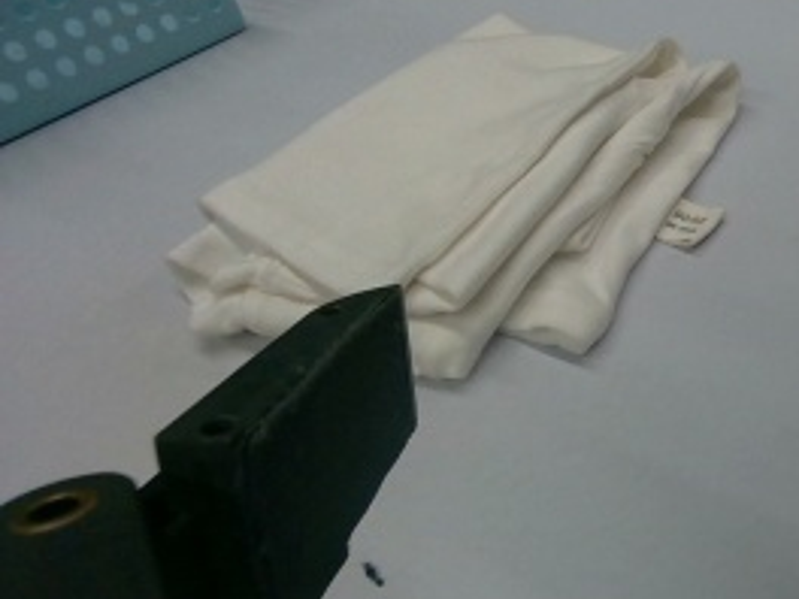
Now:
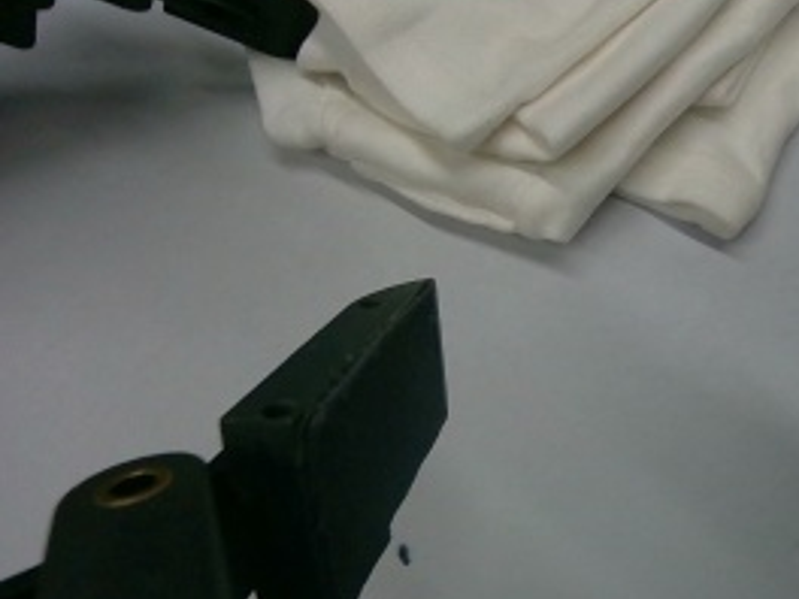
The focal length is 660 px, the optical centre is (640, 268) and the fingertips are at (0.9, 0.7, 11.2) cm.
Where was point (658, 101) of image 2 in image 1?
[530, 252]
